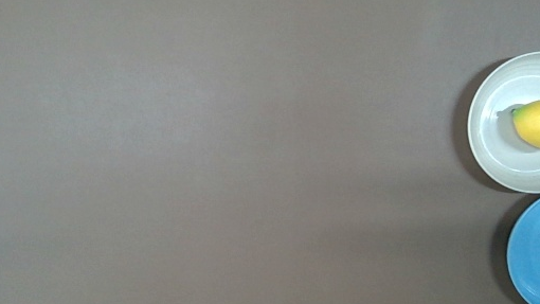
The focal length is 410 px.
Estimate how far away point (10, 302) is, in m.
0.65
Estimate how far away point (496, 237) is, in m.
0.61
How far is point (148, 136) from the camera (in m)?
0.62
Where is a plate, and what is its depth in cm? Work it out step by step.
Location: (537, 75)
Endpoints: (532, 53), (532, 192)
Apparent size = 192 - 53 = 139 px
True size ≈ 19.6 cm
Depth = focal length × true size / apparent size = 410 × 19.6 / 139 = 57.8 cm
